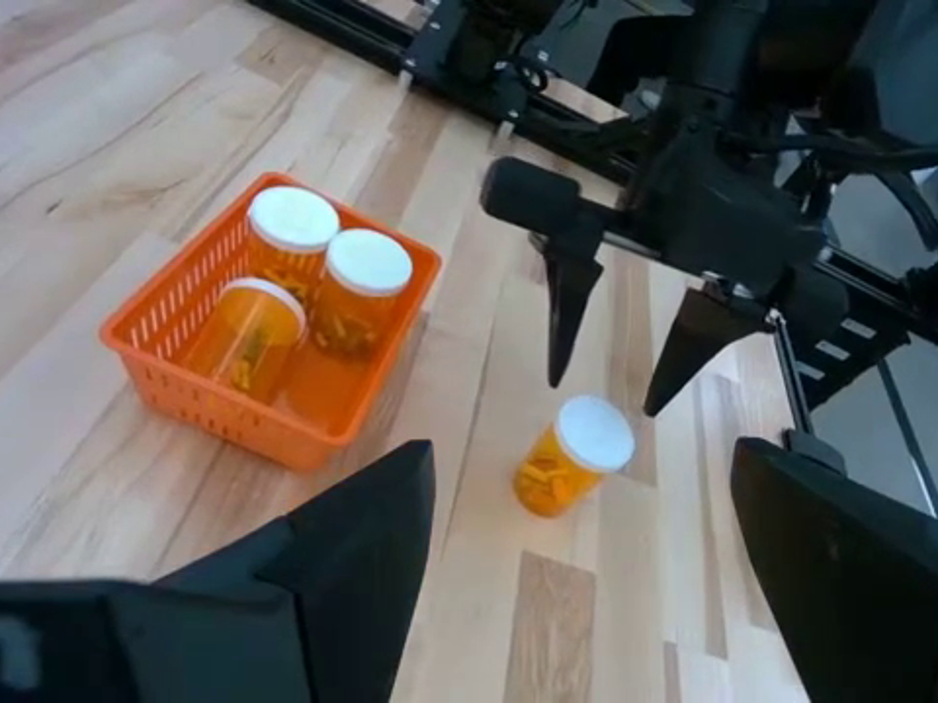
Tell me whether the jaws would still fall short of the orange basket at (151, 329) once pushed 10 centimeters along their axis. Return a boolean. true
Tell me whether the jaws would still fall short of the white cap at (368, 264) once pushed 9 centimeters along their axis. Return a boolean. true
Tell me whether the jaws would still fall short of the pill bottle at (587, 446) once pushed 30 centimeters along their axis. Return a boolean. false
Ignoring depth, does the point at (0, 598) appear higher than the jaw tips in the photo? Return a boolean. False.
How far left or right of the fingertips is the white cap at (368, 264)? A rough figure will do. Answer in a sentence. Laterally, the white cap at (368, 264) lies away from the gripper tips by 10 centimeters to the left.
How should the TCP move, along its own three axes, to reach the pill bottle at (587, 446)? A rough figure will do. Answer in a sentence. Move the gripper 2 centimeters to the right, 10 centimeters down and 19 centimeters forward.
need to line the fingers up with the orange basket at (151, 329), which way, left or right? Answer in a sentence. From the hand's current position, the orange basket at (151, 329) is to the left.
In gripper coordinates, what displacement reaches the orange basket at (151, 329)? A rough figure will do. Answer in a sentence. You'd move 19 centimeters to the left, 3 centimeters down and 18 centimeters forward.
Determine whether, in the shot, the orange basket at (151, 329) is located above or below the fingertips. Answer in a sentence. In the shot, the orange basket at (151, 329) is above the fingertips.
